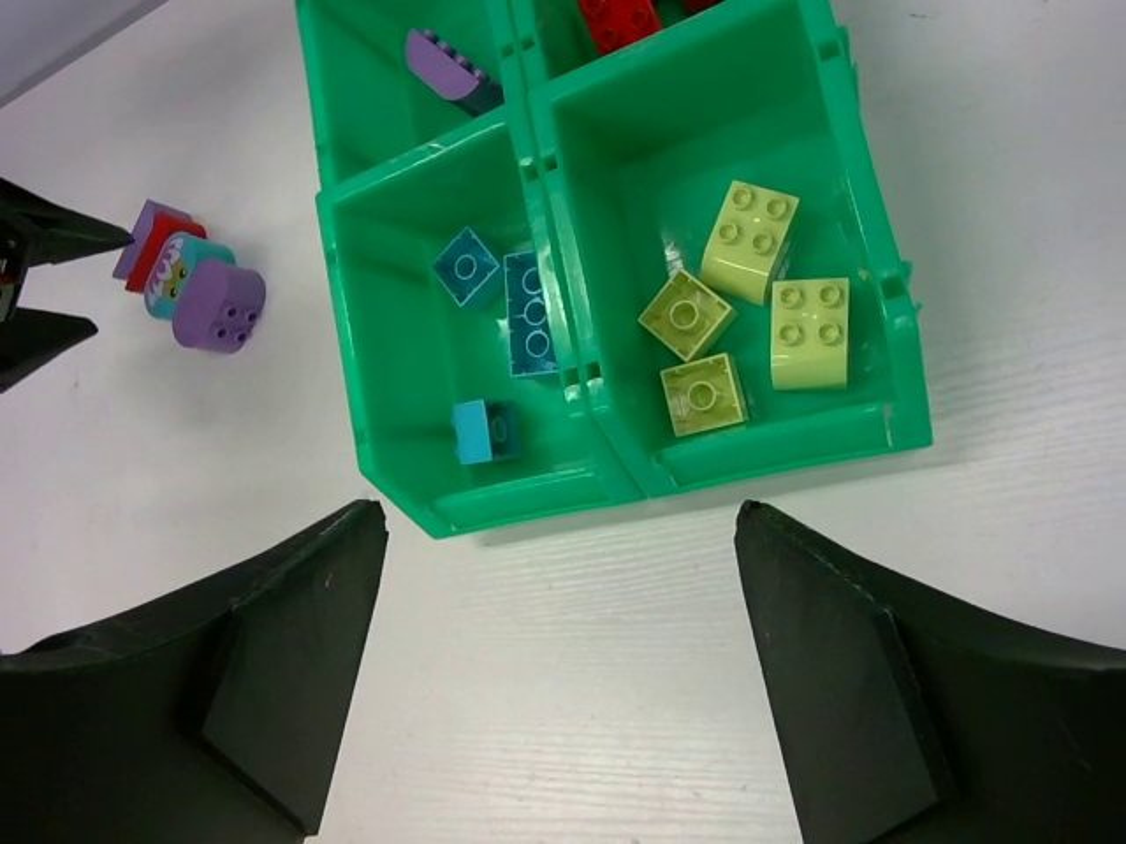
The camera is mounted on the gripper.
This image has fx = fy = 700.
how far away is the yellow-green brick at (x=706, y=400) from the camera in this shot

31.5cm

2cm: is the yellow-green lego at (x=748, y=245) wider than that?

yes

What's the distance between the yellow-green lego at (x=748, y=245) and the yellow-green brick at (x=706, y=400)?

7.1cm

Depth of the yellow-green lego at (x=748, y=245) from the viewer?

30.7cm

